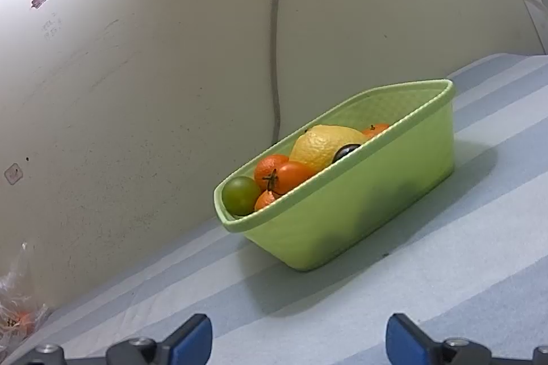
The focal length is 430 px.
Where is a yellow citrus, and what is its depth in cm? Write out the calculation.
Location: (323, 144)
Opposite edges: (297, 161), (348, 127)
Size in pixels = sqrt((348 - 297)^2 + (161 - 127)^2) = 61 px
Actual size: about 4.1 cm
Depth = focal length * actual size / size in pixels = 430 * 4.1 / 61 = 28.9 cm
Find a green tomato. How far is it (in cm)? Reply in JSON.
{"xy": [239, 194], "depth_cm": 29.1}
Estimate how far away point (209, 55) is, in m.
0.477
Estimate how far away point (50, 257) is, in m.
0.577
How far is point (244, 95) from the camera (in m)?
0.498
